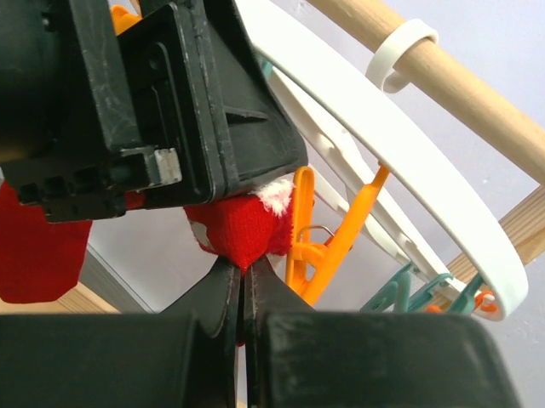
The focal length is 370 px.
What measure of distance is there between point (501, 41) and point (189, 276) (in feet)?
1.863

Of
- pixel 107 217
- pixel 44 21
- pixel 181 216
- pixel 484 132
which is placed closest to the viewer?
pixel 44 21

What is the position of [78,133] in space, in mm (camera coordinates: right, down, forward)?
(-50, -18, 92)

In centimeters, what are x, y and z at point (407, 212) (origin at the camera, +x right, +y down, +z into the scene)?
(18.2, 1.1, 51.2)

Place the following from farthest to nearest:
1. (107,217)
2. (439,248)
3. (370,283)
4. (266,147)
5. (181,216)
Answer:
(181,216) → (370,283) → (439,248) → (266,147) → (107,217)

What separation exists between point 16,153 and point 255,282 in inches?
2.93

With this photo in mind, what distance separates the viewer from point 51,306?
1.785 ft

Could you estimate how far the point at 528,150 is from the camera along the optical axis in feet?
0.886

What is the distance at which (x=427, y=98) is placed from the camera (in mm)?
477

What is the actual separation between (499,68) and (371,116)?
43.9 cm

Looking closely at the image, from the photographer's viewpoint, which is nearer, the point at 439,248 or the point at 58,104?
the point at 58,104

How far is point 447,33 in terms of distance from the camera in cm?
47.7

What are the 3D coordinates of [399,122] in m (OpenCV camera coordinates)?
(0.043, -0.027, 0.127)

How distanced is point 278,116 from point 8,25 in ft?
0.278

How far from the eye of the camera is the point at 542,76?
1.488 ft

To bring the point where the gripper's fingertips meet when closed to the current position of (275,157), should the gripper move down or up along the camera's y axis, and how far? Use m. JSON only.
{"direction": "up", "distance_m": 0.036}

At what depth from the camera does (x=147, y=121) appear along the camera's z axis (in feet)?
0.332

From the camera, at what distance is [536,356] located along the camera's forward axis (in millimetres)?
486

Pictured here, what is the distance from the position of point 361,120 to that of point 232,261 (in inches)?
2.51

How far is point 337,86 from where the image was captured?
0.411 ft

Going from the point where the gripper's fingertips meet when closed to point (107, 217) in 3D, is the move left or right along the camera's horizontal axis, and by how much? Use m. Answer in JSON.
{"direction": "left", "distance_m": 0.035}

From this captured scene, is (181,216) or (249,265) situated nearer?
(249,265)

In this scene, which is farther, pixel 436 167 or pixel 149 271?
pixel 149 271

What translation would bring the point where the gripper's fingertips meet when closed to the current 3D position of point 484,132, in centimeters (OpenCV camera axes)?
(16.4, -7.1, 12.4)

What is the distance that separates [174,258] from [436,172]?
582 millimetres

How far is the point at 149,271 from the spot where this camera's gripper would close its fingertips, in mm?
583

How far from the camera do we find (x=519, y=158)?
27.7cm
